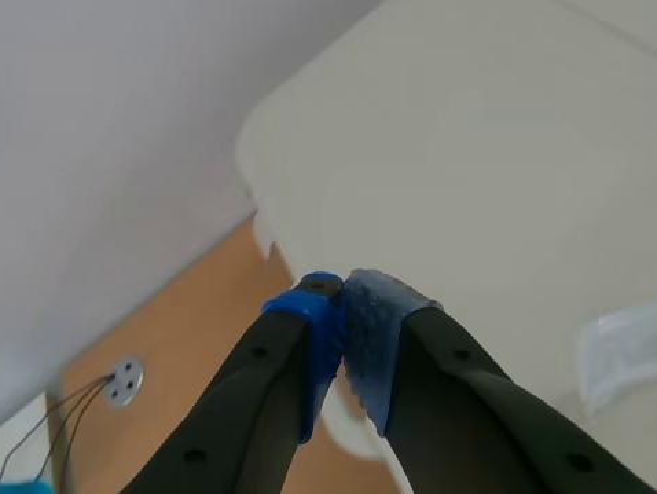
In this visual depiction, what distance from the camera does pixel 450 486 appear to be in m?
0.078

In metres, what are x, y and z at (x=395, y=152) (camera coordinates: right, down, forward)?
(0.050, -0.072, 0.421)

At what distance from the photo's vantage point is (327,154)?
455mm

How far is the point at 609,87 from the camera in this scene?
0.362m

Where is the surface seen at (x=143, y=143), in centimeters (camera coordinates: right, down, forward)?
(-22.7, -12.7, 65.7)

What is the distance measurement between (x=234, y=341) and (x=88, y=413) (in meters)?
0.264

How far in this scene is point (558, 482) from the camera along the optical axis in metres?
0.056

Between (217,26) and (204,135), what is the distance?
0.134 metres

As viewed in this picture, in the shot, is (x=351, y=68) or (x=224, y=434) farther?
(x=351, y=68)

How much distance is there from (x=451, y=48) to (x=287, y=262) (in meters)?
0.217

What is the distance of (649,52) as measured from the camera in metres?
0.361

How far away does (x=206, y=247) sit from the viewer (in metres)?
0.805

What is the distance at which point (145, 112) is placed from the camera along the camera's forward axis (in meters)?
0.633

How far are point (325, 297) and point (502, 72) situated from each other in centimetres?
36.2

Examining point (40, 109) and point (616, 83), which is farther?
point (40, 109)

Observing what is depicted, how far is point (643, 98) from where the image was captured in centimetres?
34.7

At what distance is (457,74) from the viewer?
1.414 ft

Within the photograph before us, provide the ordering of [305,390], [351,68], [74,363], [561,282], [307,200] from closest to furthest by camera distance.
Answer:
[305,390], [561,282], [307,200], [351,68], [74,363]

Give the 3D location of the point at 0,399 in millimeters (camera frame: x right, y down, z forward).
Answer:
(-529, 246, 825)

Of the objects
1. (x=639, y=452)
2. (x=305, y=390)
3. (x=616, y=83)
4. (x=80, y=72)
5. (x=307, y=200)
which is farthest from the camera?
(x=80, y=72)

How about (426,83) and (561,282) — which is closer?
(561,282)

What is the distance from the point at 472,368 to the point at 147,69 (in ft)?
2.004

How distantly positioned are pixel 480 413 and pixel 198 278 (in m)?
0.754
